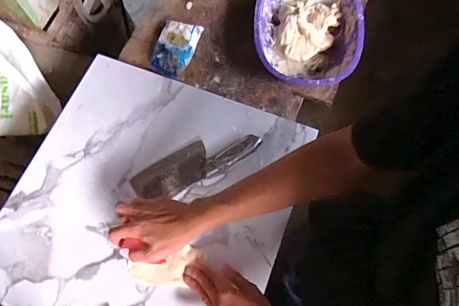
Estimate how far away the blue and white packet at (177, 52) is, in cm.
78.5
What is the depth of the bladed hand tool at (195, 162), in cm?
68.6
